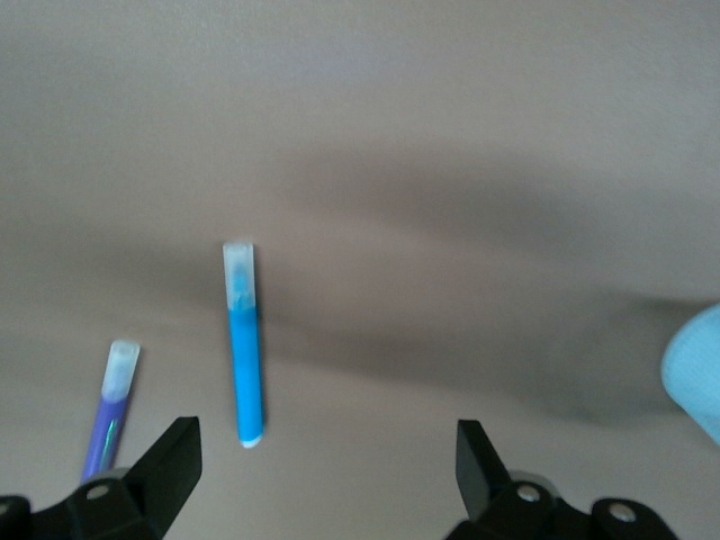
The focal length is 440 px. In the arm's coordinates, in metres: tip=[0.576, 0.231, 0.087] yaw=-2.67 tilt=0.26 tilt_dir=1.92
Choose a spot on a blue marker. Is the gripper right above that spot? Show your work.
Blue marker: at (239, 255)
Going straight down, the gripper lands at: (346, 318)
Gap right in the image ≈ -0.056 m
Gap up in the image ≈ 0.041 m
Image right, in the arm's axes = (cos(yaw), sin(yaw)) = (cos(-2.67), sin(-2.67)) = (-0.891, -0.454)
Image up, in the arm's axes = (-sin(yaw), cos(yaw)) = (0.454, -0.891)
Move = gap right × image right + gap up × image up = -0.056 × (-0.891, -0.454) + 0.041 × (0.454, -0.891) = (0.069, -0.011) m
New position = tip + move = (0.576, 0.231) + (0.069, -0.011) = (0.645, 0.220) m
Distance to move = √(0.069² + (-0.011)²) = 0.070 m
Lined up (within 0.02 m)? 0.070 ≥ 0.02, so no
